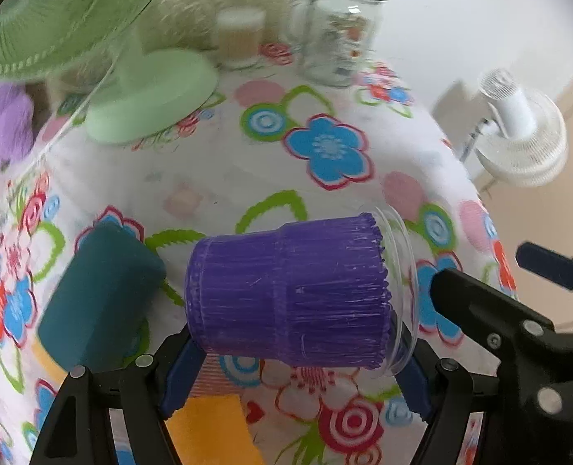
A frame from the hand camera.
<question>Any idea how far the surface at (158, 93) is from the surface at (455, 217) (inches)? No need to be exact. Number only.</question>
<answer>13</answer>
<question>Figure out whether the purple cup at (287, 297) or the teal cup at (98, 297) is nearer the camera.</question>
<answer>purple cup</answer>
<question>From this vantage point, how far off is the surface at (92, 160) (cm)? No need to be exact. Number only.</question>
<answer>20</answer>
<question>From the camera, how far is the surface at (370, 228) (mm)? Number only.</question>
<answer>84</answer>
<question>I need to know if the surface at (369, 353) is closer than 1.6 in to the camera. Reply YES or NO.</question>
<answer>NO.</answer>
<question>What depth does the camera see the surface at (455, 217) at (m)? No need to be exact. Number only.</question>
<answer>0.22</answer>
